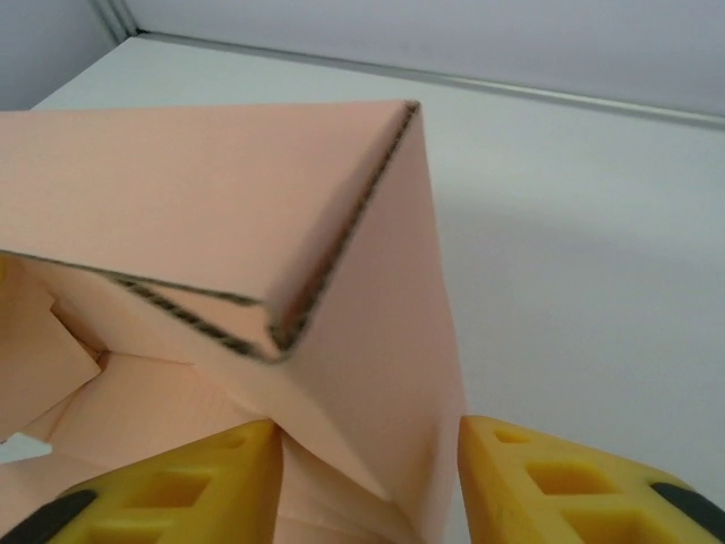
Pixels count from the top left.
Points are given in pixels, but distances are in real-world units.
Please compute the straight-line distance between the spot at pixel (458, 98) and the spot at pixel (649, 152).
180 mm
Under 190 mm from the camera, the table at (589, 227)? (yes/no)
no
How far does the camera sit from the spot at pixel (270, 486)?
85 mm
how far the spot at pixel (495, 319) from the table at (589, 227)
110 mm
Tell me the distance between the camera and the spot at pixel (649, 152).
369 mm
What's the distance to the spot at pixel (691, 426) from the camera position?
244 mm
